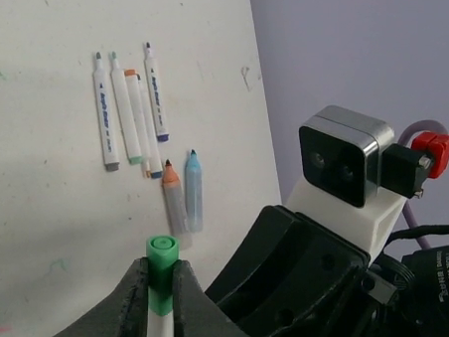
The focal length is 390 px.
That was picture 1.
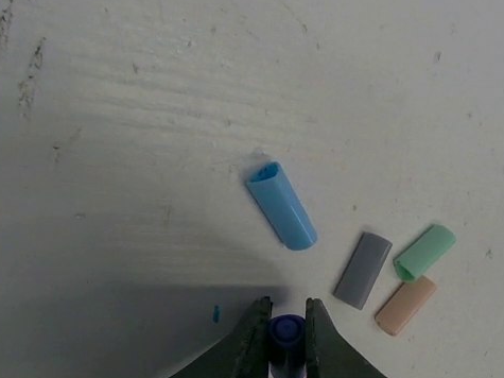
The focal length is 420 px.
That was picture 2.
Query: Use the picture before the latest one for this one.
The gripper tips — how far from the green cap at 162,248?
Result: Around 0.012 meters
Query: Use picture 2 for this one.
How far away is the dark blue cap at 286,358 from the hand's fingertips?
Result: Around 0.027 meters
